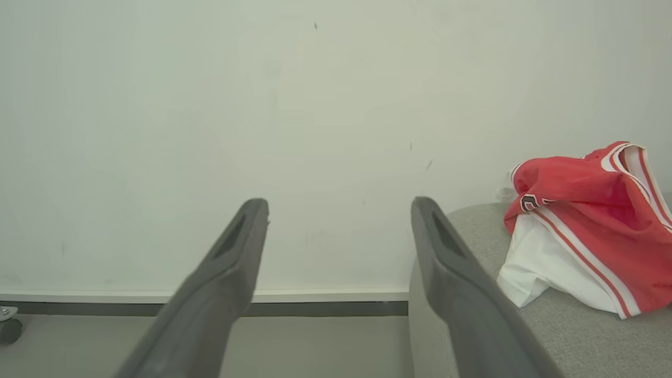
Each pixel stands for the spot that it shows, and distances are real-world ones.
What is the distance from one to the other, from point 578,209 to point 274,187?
0.51 meters

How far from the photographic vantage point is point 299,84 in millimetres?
621

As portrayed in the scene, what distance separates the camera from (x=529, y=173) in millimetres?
394

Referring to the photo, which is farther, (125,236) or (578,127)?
(125,236)

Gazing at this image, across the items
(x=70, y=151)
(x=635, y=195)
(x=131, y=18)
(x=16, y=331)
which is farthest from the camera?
(x=16, y=331)

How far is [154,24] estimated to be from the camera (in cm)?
60.9

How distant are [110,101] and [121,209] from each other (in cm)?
22.3

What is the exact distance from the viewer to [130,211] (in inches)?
29.65

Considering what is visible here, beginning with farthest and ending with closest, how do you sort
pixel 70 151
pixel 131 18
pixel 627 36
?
pixel 70 151 > pixel 131 18 > pixel 627 36

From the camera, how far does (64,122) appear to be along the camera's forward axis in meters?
0.69

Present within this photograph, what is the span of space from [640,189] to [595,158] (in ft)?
0.27

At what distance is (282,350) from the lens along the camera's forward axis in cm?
73.2

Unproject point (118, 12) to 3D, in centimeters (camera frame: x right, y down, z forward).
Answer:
(-36.1, -29.3, 60.6)

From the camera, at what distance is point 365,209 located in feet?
2.28

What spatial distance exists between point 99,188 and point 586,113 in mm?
926

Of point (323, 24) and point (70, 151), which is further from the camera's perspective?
point (70, 151)

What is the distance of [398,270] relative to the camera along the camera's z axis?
0.74 metres

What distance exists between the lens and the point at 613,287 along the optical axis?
0.28 m

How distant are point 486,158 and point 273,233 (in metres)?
0.43

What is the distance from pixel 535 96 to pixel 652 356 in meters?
0.45

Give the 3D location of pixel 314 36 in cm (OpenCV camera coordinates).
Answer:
(-3.6, -24.7, 58.9)

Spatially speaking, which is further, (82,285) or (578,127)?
(82,285)

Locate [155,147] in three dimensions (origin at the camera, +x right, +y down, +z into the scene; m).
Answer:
(-0.343, -0.078, 0.694)
